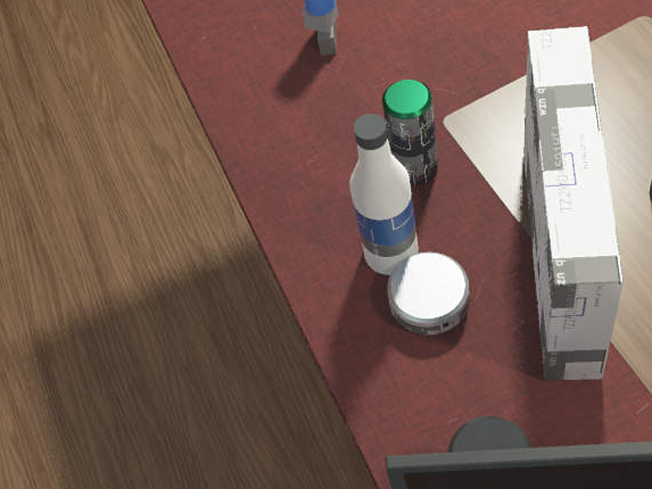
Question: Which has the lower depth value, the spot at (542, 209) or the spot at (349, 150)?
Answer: The spot at (542, 209).

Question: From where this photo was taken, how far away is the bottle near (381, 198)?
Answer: 100.9 centimetres.

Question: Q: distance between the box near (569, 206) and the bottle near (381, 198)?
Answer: 18.8 centimetres.

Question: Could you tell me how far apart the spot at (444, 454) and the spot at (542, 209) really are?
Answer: 42.6 centimetres.

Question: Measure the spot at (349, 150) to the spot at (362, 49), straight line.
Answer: 15.7 centimetres.

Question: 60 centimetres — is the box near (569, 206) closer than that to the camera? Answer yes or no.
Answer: No.

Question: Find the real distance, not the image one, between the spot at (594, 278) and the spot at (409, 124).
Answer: 29.9 centimetres.

